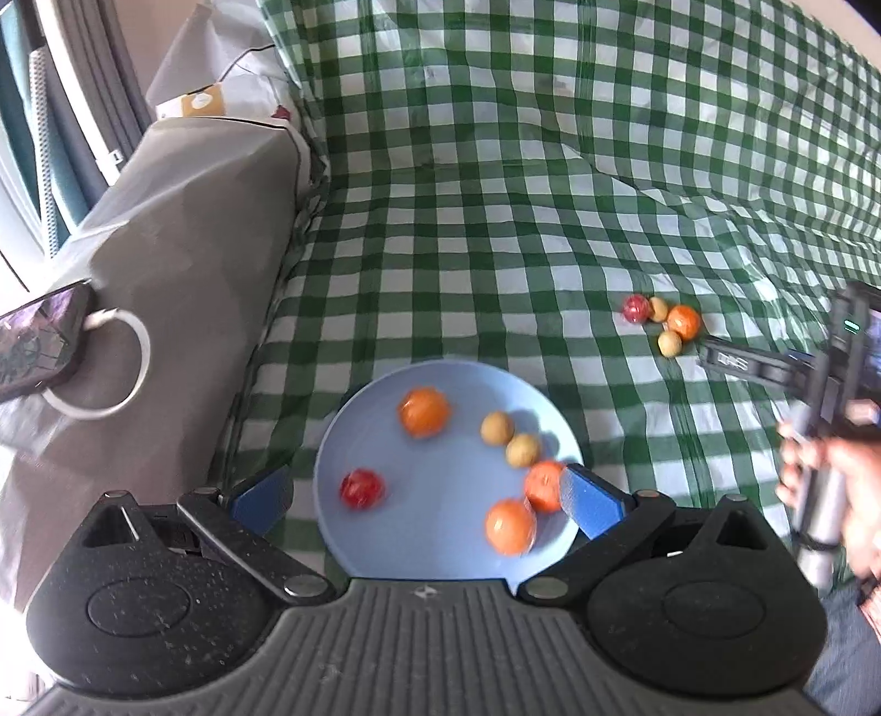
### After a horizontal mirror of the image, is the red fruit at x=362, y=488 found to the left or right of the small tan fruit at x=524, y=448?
right

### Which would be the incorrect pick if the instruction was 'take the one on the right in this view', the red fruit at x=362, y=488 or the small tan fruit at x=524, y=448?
the red fruit

